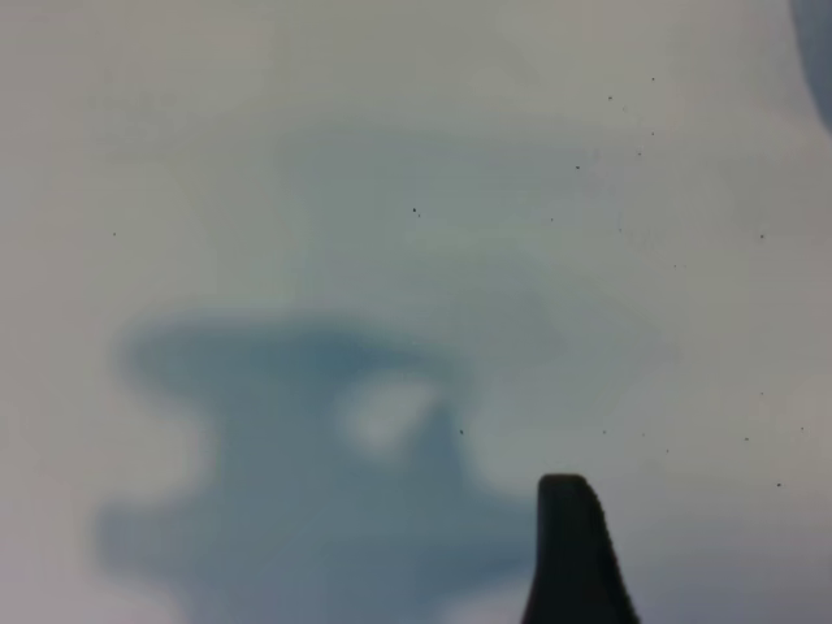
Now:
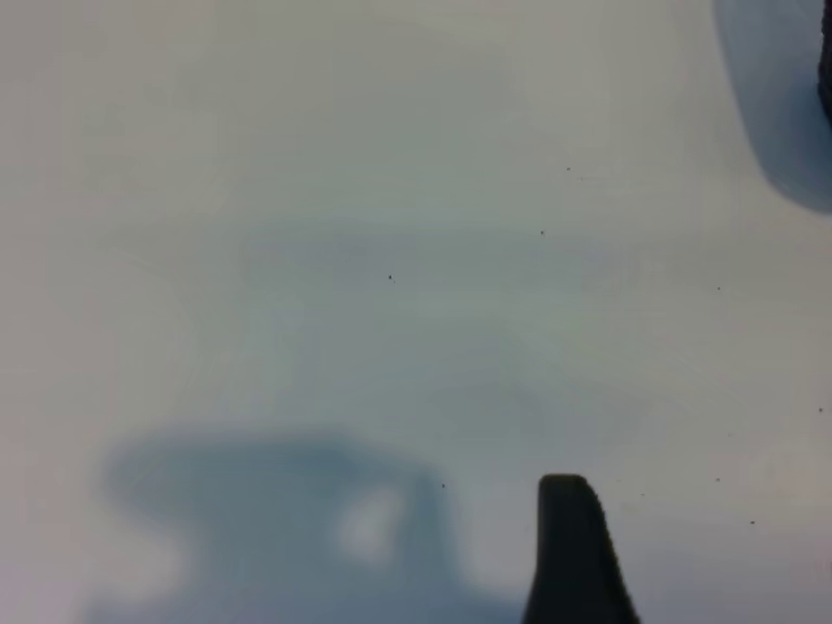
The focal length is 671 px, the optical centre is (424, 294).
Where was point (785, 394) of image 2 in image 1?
[813, 373]
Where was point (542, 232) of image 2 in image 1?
[571, 188]
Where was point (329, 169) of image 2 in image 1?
[348, 109]
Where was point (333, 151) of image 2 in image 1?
[353, 89]
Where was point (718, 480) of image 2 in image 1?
[735, 458]
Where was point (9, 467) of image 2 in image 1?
[16, 409]
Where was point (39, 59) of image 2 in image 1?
out of view
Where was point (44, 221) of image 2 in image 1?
[49, 153]
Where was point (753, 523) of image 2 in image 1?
[768, 504]
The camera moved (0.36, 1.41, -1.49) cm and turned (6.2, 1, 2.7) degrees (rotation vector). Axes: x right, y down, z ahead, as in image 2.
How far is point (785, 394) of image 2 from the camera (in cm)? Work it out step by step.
In image 1: (813, 373)
Lens distortion: small
Without the rotation = (813, 373) rotated by (-6.2, -1, -2.7) degrees = (809, 428)
Disparity in y = 428 − 394 = 34 px
Pixels from centre = 428 − 294 = 134 px
Depth = (focal length × move down − pixels from centre × move ahead) / disparity = (671 × 1.41 − 134 × (-1.49)) / 34 = (946.11 − (-199.66)) / 34 = 1145.77 / 34 = 33.7 cm
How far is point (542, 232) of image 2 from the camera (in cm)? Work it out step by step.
In image 1: (571, 188)
Lens distortion: small
Without the rotation = (571, 188) rotated by (-6.2, -1, -2.7) degrees = (554, 255)
Disparity in y = 255 − 232 = 23 px
Pixels from centre = 255 − 294 = -39 px
Depth = (focal length × move down − pixels from centre × move ahead) / disparity = (671 × 1.41 − (-39) × (-1.49)) / 23 = (946.11 − 58.11) / 23 = 888 / 23 = 38.6 cm
